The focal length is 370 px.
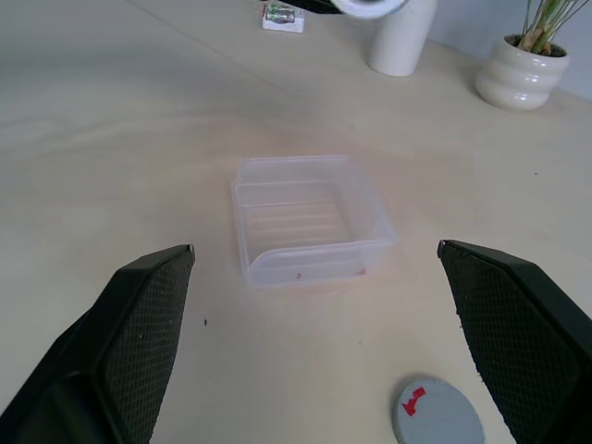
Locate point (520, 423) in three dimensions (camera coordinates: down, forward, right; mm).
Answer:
(38, 68, 43)

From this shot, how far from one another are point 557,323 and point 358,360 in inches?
7.32

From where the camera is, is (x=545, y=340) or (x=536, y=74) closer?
(x=545, y=340)

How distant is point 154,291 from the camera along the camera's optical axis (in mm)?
74

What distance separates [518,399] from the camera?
68 mm

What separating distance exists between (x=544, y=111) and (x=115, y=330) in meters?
0.672

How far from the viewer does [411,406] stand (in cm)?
21.1

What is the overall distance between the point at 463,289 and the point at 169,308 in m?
0.070

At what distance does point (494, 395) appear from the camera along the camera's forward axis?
7.6 centimetres

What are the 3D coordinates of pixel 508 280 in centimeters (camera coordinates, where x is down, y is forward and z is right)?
(1.2, 7.2, 4.3)

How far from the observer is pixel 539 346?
63 millimetres

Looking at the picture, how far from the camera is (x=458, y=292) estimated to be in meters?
0.092

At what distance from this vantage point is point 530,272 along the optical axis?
0.072 metres

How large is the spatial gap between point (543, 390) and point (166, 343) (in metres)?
0.072

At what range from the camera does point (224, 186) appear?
334mm

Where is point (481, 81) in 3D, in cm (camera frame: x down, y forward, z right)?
(-21.1, 55.1, 28.7)

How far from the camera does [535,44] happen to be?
51.5cm

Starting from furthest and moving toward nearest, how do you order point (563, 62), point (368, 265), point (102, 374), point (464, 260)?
point (563, 62), point (368, 265), point (464, 260), point (102, 374)

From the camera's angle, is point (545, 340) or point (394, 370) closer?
point (545, 340)

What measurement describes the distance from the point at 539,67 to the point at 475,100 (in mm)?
85

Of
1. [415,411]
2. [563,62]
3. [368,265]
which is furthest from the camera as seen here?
[563,62]

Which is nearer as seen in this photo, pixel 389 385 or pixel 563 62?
pixel 389 385
